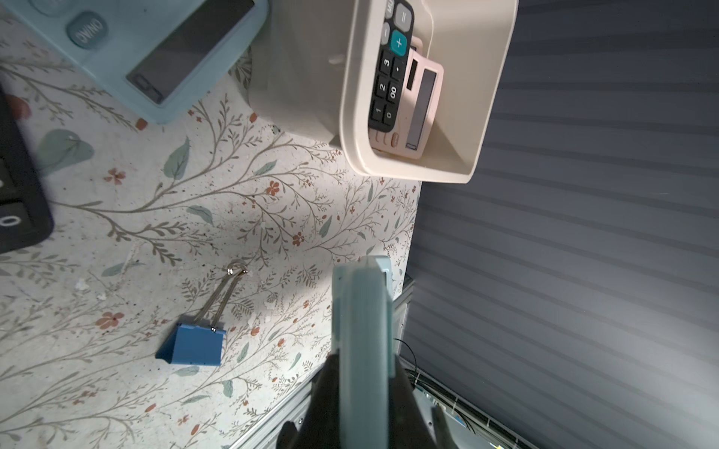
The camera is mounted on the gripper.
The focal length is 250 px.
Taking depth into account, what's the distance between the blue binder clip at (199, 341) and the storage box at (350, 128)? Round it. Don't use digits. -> Twenty-three centimetres.
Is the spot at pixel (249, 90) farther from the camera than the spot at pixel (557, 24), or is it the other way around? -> The spot at pixel (557, 24).
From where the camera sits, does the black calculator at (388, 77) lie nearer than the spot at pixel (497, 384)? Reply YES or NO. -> YES.
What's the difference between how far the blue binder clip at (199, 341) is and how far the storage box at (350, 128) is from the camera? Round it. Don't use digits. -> Ten centimetres.
